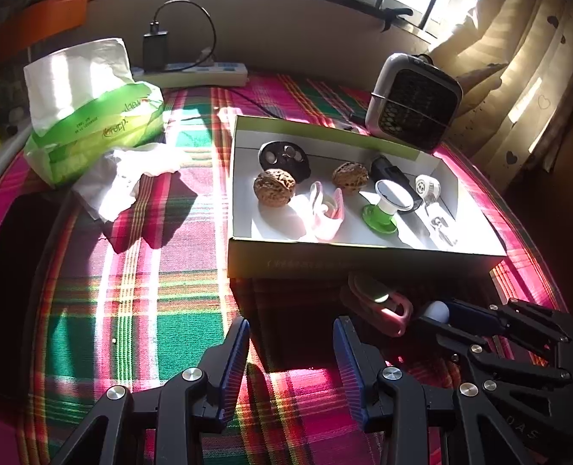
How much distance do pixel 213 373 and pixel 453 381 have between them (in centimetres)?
15.8

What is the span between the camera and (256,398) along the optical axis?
0.11 metres

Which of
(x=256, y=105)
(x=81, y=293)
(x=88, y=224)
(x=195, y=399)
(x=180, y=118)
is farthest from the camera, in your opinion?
(x=256, y=105)

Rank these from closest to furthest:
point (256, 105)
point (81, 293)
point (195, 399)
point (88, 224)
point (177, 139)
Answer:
point (195, 399) < point (81, 293) < point (88, 224) < point (177, 139) < point (256, 105)

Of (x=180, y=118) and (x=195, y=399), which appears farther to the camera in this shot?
(x=180, y=118)

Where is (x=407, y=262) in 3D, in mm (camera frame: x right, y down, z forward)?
(79, 18, 157)

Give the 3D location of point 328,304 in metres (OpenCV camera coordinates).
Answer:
(0.026, 0.044, 0.154)

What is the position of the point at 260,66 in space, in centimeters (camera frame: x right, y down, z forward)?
(-5.7, -37.1, 49.9)

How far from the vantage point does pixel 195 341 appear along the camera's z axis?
12.2cm

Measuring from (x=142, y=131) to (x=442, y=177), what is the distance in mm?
324

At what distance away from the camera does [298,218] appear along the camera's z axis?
0.632 ft

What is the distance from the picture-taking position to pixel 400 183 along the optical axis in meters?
0.23

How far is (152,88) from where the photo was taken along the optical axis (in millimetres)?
218

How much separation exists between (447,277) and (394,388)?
0.536ft

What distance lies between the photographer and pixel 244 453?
0.293 ft

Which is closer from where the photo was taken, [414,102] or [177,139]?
[177,139]

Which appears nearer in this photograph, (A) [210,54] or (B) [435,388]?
(B) [435,388]

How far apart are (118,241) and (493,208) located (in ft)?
1.55

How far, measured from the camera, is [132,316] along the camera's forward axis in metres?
0.12

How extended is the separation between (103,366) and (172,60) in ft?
1.86

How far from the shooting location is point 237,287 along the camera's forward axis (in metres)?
0.15

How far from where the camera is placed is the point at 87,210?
15.8 cm

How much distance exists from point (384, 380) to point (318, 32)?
628mm
